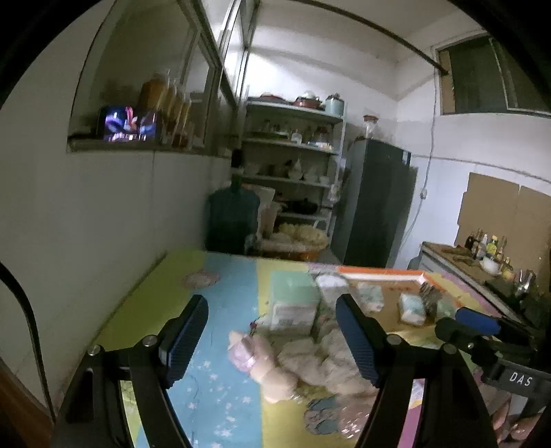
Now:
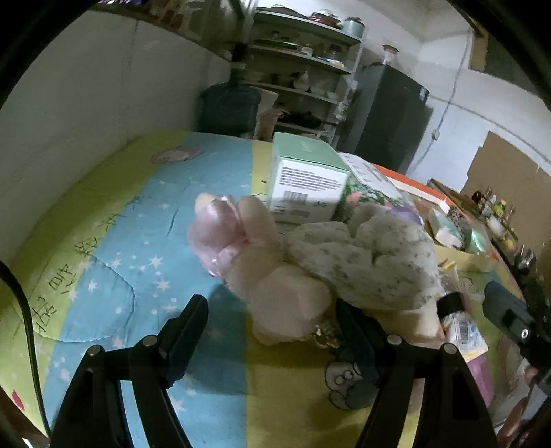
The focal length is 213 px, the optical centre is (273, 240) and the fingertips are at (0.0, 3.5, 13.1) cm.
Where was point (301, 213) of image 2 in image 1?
[290, 329]
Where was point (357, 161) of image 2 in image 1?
[331, 281]
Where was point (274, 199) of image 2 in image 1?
[273, 324]
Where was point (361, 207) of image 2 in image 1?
[324, 325]
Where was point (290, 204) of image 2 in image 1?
[283, 326]
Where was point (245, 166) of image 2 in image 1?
[252, 290]
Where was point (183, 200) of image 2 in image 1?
[215, 322]
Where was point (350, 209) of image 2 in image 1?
[319, 326]
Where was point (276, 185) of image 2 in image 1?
[273, 315]
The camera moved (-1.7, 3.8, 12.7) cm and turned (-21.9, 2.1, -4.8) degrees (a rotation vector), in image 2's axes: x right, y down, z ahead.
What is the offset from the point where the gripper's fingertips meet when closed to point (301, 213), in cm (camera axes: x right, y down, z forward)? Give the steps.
Match in image 1: (290, 329)
Lens distortion: too large to triangulate
Estimated depth ≈ 18.7 cm
Right of the camera = (x − centre x) × depth / focal length = (301 − 273) × 18.7 / 213 = 2.5 cm
Down from the camera = (y − centre y) × depth / focal length = (213 − 240) × 18.7 / 213 = -2.4 cm
Offset = (right, down, depth) − fingertips = (2.5, -2.4, 18.7) − (0.0, 3.5, 13.1) = (2.5, -5.9, 5.6) cm
Would the fingertips close on that exact spot? no
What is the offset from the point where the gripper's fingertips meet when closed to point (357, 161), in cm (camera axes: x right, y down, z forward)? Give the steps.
Match in image 1: (331, 281)
Lens distortion: too large to triangulate
Estimated depth ≈ 22.8 cm
Right of the camera ≈ 10.1 cm
Down from the camera ≈ -9.5 cm
Offset = (right, down, depth) − fingertips = (10.1, -9.5, 22.8) − (0.0, 3.5, 13.1) = (10.1, -13.0, 9.7) cm
Would the fingertips close on that exact spot? no
